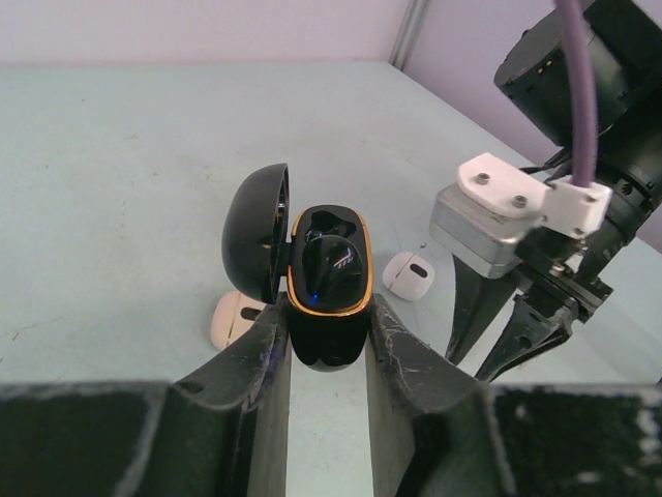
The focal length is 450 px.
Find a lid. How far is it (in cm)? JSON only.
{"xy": [257, 243], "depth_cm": 10.7}
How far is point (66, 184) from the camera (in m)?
0.414
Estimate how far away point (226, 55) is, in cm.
70.9
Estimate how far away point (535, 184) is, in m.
0.194
